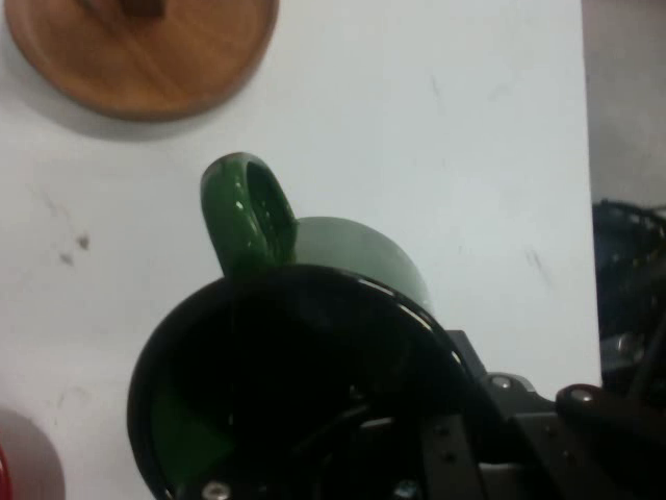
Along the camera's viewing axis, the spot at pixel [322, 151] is 354 millimeters out.
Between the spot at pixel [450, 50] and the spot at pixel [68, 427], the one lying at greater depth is the spot at pixel [450, 50].
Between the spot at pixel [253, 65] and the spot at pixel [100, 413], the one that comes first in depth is the spot at pixel [100, 413].
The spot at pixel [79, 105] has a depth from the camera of 344 millimeters.
